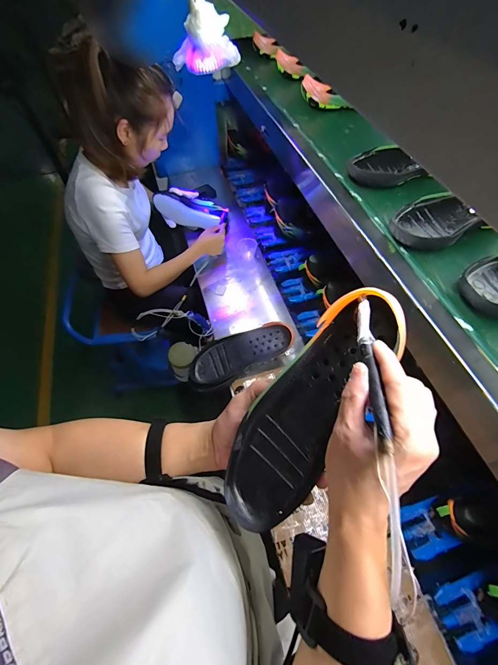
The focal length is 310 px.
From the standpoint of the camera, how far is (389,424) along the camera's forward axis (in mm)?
239

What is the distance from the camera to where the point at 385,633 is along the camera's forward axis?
23.6 cm

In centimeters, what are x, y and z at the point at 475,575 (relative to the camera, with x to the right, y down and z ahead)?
(48.2, 51.6, 66.4)

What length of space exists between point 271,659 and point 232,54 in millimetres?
1076

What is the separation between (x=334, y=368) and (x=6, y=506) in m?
0.308

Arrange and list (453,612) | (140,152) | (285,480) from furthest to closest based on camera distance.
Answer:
(140,152) > (453,612) > (285,480)

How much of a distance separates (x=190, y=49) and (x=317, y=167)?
40.7 centimetres

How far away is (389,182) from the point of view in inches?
25.23

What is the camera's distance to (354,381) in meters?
0.270

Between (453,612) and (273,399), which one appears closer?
(273,399)

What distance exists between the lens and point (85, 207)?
0.838m

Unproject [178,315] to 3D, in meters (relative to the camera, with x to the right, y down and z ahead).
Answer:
(-0.179, -0.044, 0.795)

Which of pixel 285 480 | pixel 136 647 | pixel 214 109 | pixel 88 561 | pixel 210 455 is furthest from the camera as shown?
pixel 214 109

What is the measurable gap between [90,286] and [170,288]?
0.693m

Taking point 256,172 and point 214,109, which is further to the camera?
point 256,172

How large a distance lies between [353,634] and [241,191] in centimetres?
144.9

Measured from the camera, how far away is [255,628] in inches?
13.01

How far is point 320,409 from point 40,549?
26.7 centimetres

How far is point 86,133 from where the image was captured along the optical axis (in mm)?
755

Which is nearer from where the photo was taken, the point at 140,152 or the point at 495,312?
the point at 495,312

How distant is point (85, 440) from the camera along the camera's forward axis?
402 mm

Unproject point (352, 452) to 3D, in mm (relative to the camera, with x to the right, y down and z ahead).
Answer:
(82, 95, 248)

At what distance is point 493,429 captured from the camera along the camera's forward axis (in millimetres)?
746
